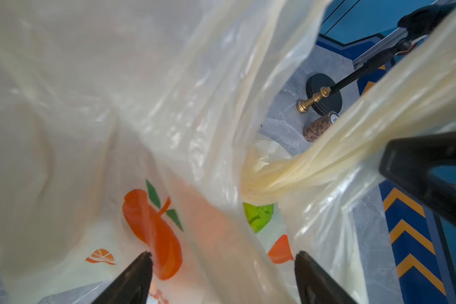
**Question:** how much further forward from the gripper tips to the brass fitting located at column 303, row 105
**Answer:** 375 millimetres ahead.

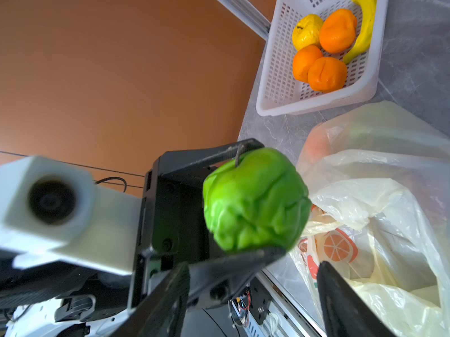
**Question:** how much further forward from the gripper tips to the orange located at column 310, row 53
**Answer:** 412 millimetres ahead.

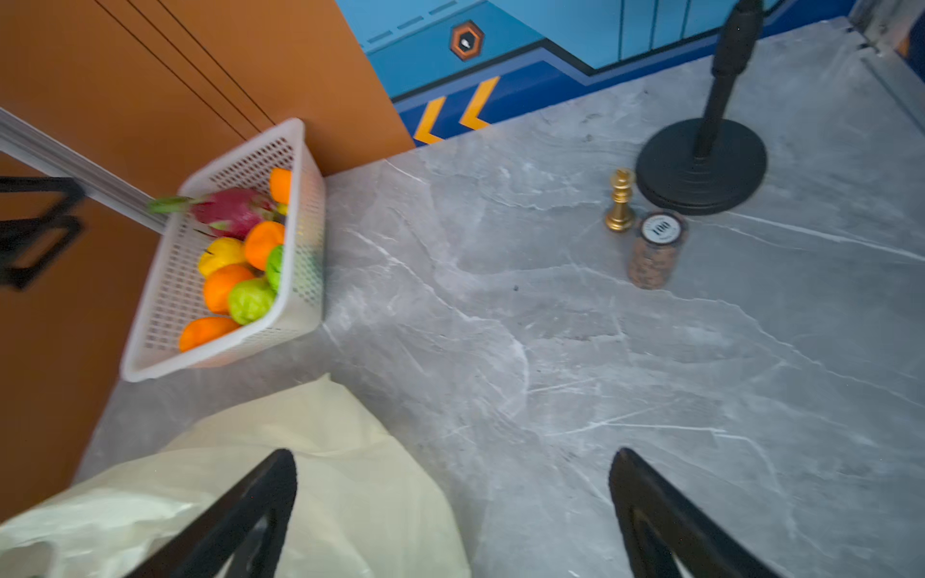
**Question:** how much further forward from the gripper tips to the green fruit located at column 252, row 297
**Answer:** 323 millimetres ahead.

